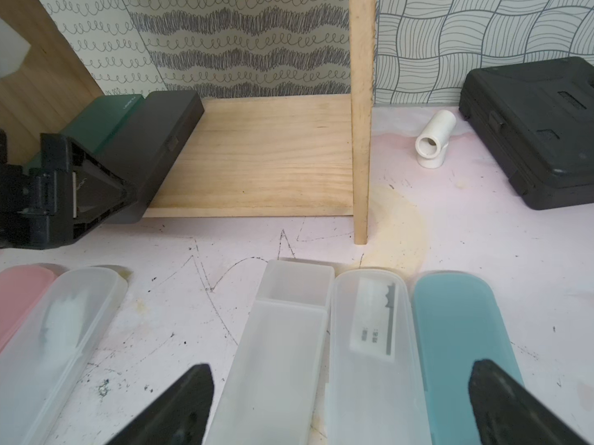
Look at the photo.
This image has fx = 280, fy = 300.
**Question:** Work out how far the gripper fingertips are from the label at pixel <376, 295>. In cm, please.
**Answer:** Around 17.6 cm.

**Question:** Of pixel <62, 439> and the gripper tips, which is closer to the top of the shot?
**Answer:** The gripper tips.

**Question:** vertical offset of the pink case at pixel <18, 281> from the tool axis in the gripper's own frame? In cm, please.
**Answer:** 10.2 cm down.

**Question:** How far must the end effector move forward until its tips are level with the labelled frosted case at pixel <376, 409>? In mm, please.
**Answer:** Around 65 mm.

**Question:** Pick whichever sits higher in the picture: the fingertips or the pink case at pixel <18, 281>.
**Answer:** The pink case at pixel <18, 281>.

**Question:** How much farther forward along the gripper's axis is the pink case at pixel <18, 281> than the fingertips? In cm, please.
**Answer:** Around 17.3 cm.

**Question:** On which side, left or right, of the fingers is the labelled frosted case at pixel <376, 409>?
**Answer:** Right.

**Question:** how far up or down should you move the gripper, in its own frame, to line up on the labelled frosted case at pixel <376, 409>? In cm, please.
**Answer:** 12.8 cm down.

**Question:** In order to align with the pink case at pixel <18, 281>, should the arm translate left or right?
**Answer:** Left.

